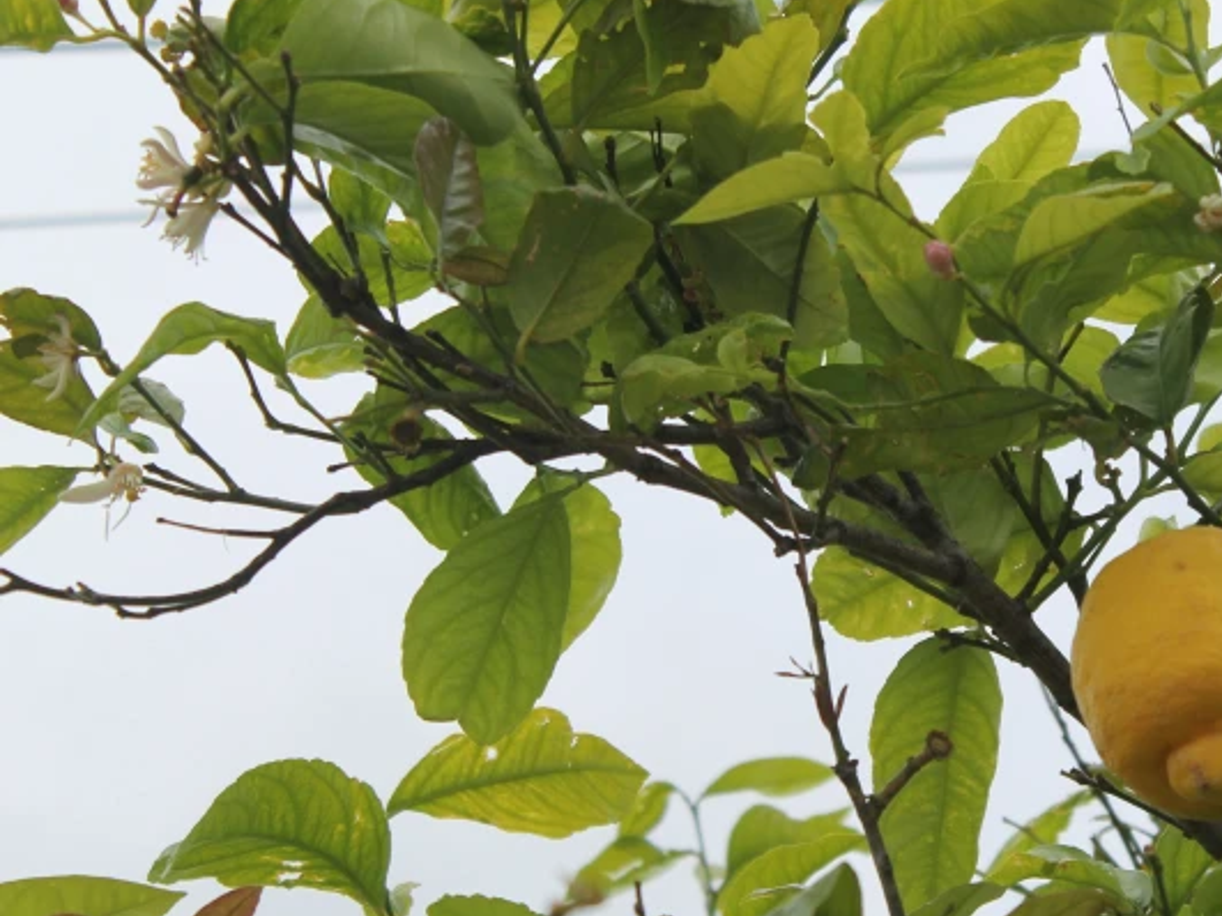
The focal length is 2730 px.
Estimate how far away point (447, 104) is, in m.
0.741
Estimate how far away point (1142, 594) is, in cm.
72.7
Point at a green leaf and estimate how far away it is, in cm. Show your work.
Pixel: (942, 781)
Edges: (926, 901), (942, 645)
Span in pixels = √((942 − 926)² + (901 − 645)²) = 256 px
Real span ≈ 8.3 cm
Depth = focal length × real span ÷ span in pixels = 2730 × 8.3 ÷ 256 = 88.5 cm
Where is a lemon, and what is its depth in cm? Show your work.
Pixel: (1202, 670)
Edges: (1188, 528), (1218, 818)
Span in pixels = √((1218 − 1188)² + (818 − 528)²) = 292 px
Real span ≈ 7.7 cm
Depth = focal length × real span ÷ span in pixels = 2730 × 7.7 ÷ 292 = 72.0 cm
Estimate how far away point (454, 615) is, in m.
0.873
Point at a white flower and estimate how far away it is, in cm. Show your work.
Pixel: (180, 189)
Edges: (159, 127), (199, 254)
Span in pixels = √((199 − 159)² + (254 − 127)²) = 133 px
Real span ≈ 3.6 cm
Depth = focal length × real span ÷ span in pixels = 2730 × 3.6 ÷ 133 = 73.9 cm
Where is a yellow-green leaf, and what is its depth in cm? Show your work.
Pixel: (525, 781)
Edges: (394, 790), (643, 776)
Span in pixels = √((643 − 394)² + (790 − 776)²) = 249 px
Real span ≈ 8.7 cm
Depth = focal length × real span ÷ span in pixels = 2730 × 8.7 ÷ 249 = 95.4 cm
